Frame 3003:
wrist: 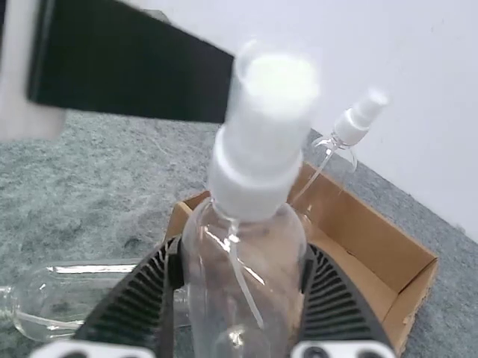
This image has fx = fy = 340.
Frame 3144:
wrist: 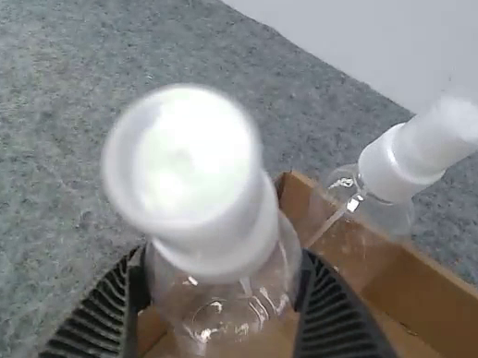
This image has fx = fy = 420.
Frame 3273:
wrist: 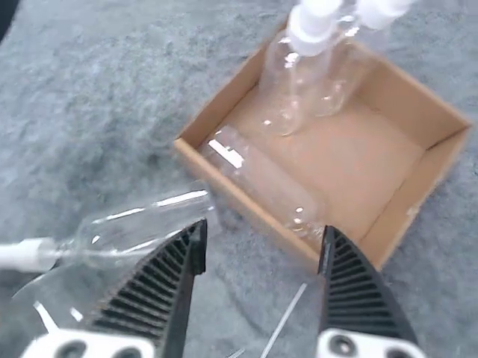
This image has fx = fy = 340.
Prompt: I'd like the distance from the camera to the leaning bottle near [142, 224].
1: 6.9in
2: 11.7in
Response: 2

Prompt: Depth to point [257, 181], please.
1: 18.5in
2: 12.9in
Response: 2

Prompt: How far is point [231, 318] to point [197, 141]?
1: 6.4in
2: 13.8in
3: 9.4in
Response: 1

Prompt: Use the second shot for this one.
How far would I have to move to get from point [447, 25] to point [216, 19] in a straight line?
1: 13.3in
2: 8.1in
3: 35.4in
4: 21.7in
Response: 2

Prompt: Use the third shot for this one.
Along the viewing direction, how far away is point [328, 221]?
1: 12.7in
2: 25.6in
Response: 1

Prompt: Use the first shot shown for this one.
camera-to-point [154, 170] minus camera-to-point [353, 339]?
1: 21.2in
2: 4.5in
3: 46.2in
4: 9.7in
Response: 4

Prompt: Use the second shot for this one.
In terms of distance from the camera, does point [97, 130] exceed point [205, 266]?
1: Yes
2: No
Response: 1

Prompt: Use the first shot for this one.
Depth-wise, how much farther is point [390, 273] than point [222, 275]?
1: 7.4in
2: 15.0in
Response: 1

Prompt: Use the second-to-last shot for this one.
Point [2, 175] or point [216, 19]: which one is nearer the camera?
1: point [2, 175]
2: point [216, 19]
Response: 1

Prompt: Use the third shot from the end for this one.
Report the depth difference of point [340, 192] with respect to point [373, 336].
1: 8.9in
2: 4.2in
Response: 1

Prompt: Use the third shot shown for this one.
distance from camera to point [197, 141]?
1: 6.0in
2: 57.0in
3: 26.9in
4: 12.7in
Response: 4

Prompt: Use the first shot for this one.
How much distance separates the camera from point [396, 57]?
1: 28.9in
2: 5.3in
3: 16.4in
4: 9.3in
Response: 3

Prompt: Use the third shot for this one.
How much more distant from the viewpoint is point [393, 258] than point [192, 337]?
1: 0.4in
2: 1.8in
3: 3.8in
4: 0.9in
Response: 2

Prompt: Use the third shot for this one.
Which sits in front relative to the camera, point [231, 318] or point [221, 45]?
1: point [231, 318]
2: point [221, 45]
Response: 1

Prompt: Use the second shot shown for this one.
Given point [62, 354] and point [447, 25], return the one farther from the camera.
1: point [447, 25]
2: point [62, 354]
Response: 1

